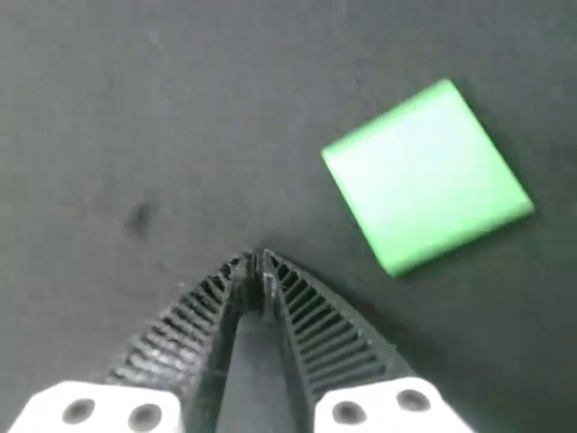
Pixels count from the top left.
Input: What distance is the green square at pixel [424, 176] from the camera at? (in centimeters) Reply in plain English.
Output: From where the picture was taken, the green square at pixel [424, 176] is about 11.7 centimeters away.
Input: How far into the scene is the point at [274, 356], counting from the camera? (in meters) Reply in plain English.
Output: The distance between the lens and the point at [274, 356] is 0.134 meters.
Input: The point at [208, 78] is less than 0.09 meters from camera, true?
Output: no
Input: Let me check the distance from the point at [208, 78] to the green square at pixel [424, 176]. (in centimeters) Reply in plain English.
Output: The distance separating the point at [208, 78] and the green square at pixel [424, 176] is roughly 8.1 centimeters.
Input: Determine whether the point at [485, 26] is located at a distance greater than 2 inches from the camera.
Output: yes
